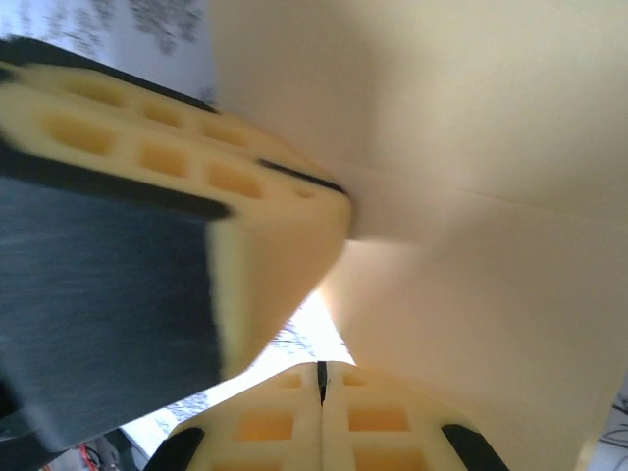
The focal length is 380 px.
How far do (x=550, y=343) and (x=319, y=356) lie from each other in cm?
6.3

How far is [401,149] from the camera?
7.6cm

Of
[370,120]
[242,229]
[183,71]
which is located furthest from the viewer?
[183,71]

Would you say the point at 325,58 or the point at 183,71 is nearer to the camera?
the point at 325,58

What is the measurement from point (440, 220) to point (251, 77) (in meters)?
0.056

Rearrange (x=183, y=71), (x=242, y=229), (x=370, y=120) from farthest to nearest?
1. (x=183, y=71)
2. (x=370, y=120)
3. (x=242, y=229)

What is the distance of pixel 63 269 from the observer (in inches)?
1.86

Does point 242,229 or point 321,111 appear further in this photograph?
point 321,111

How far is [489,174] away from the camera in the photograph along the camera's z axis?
0.220 feet

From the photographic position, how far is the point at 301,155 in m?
0.092

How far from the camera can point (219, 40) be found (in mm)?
95

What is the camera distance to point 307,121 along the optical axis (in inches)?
3.44

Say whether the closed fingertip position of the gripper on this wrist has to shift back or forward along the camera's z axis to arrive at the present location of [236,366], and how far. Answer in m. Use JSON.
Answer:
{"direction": "back", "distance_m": 0.025}

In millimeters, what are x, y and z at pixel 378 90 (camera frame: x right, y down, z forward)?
(12, -28, 75)

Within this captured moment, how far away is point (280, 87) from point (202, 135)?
25mm

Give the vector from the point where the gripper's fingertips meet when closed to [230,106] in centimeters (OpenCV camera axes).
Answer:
(-2.4, -7.0, 0.8)

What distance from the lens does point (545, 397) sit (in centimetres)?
7.5

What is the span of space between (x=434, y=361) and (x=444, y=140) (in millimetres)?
50

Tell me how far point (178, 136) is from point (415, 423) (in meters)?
0.064

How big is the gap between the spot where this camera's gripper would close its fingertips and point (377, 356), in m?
0.016

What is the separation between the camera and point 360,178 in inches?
3.29

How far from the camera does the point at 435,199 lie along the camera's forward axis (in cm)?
7.5

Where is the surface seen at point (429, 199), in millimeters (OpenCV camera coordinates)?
(22, -7, 76)

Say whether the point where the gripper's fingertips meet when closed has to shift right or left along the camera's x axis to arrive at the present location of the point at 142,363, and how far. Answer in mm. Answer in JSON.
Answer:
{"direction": "left", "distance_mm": 29}

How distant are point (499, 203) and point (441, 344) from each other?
35 mm

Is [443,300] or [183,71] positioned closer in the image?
[443,300]

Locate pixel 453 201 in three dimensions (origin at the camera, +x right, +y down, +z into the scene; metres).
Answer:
(0.026, -0.006, 0.073)
